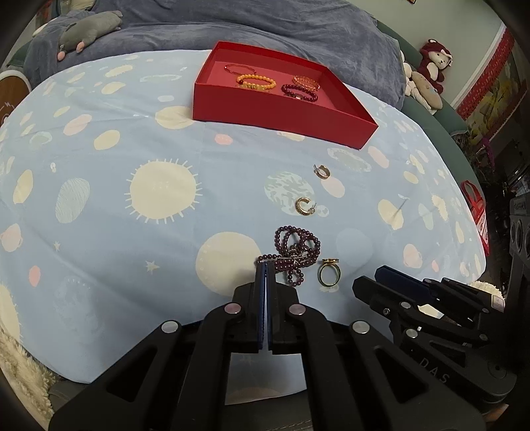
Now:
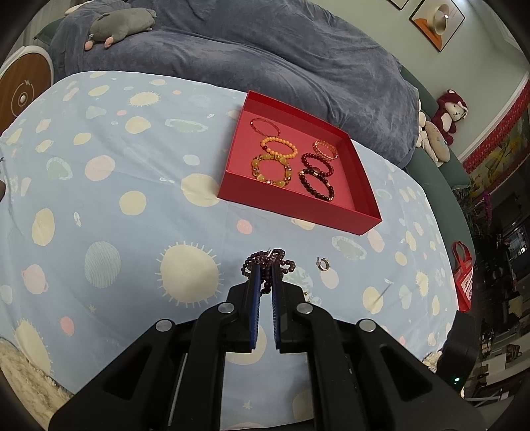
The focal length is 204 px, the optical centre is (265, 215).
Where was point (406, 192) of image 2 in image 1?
[402, 125]
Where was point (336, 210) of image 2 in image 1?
[326, 114]
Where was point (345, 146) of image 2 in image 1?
[326, 78]
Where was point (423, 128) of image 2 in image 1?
[410, 79]
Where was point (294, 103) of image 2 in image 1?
hidden
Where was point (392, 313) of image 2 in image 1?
[416, 231]
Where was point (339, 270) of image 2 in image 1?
[343, 179]
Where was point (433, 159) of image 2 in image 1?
[426, 108]
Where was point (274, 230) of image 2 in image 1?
[259, 141]
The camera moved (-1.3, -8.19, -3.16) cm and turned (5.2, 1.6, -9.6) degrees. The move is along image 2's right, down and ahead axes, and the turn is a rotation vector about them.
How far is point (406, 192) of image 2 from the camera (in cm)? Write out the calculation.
Same point in image 1: (402, 125)
Lens distortion: too large to triangulate
Depth by eye ≈ 51.1 cm
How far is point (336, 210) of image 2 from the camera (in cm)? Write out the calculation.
Same point in image 1: (326, 114)
Lens distortion: too large to triangulate
Depth by eye ≈ 25.8 cm
